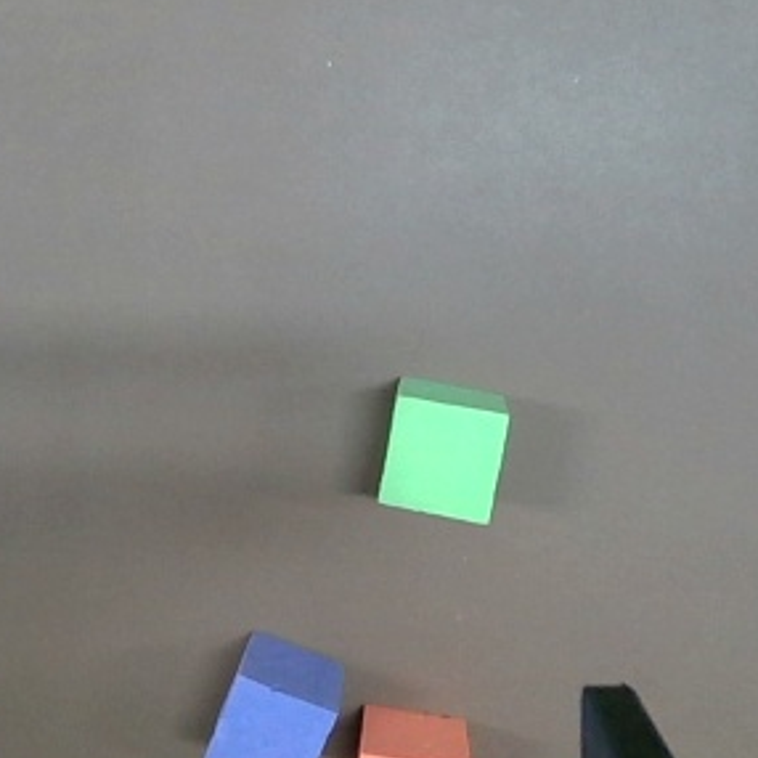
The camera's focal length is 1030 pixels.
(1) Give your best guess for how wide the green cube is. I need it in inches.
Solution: I'd estimate 2.4 inches.
